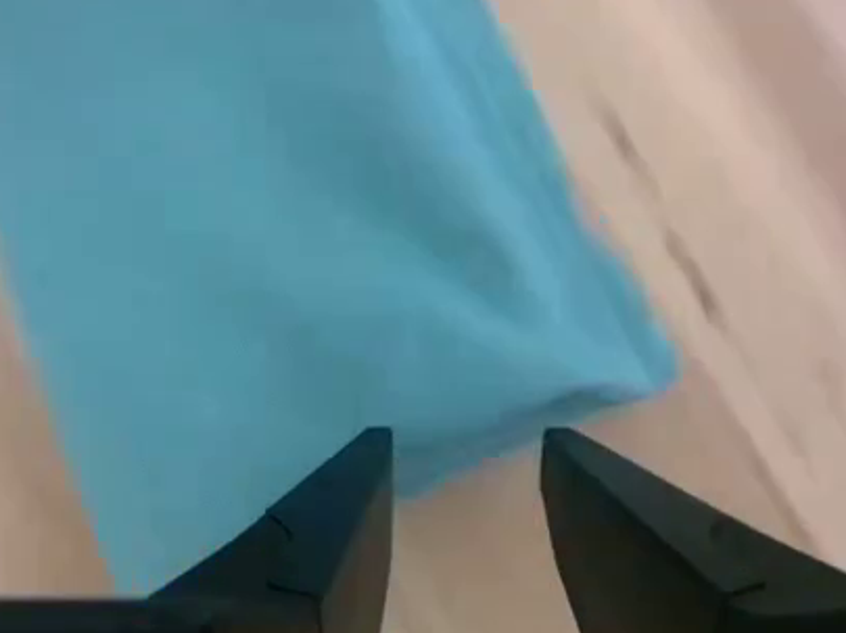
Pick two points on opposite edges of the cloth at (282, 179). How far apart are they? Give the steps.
Physical size ≈ 12.8 cm
Opposite edges: (8, 282), (524, 89)
Size in pixels = √((524 - 8)² + (282 - 89)²) = 551 px
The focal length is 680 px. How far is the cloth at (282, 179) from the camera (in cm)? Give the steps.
Distance from the camera = focal length · physical size / size in pixels = 680 · 12.8 / 551 = 15.8 cm
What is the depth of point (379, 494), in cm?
8.2
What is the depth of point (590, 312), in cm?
16.1
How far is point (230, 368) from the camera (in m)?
0.153
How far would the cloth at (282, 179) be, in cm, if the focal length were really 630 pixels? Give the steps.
Distance from the camera = focal length · physical size / size in pixels = 630 · 12.8 / 551 = 14.6 cm
